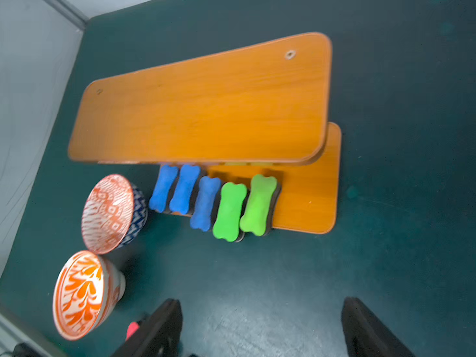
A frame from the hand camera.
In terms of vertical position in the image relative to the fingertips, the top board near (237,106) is further up.
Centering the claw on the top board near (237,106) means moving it 18 mm to the left and 66 mm up.
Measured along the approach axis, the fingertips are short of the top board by 127 mm.
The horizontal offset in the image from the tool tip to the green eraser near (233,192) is 32 mm to the left.
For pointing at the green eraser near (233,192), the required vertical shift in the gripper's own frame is down.
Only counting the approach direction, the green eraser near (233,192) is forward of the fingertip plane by 203 mm.
